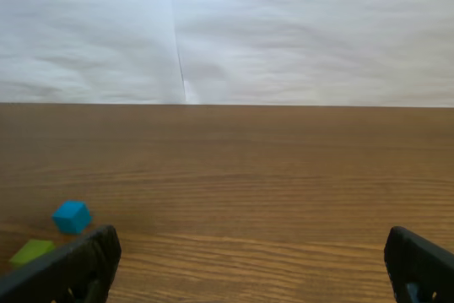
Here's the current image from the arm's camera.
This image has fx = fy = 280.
What about the green cube at (32, 251), within 67 cm of the jaw tips? Answer yes or no. yes
remaining fingertip advance to the blue cube at (71, 216)? 17.0 cm
For the blue cube at (71, 216), what's the left/right correction for the gripper? left: 21.2 cm
